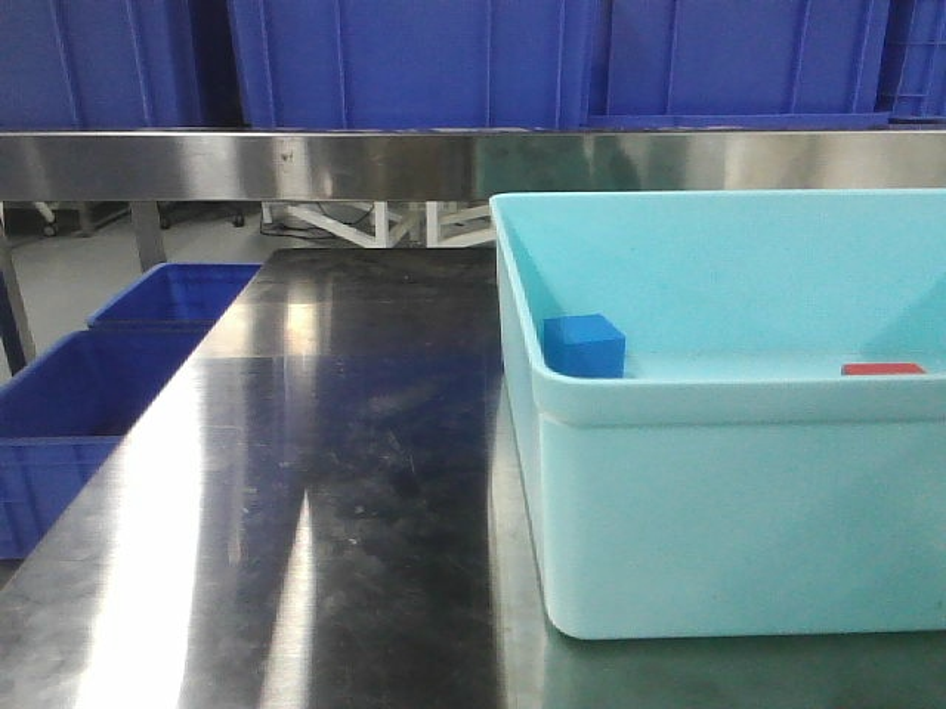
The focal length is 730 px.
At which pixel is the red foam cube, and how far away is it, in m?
(856, 368), 0.441 m
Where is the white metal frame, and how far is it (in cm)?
(377, 223), 288.5 cm
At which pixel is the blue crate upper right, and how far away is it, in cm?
(654, 64), 78.5 cm
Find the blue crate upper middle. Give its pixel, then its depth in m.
(303, 65), 0.681 m
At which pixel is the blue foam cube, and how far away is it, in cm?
(591, 344), 38.2 cm
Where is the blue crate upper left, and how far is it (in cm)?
(65, 64), 65.8 cm
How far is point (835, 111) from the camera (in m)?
0.80
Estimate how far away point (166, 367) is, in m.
1.13
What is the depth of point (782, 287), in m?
0.43
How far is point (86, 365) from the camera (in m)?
1.10
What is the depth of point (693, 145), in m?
0.63
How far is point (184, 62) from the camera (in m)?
0.68
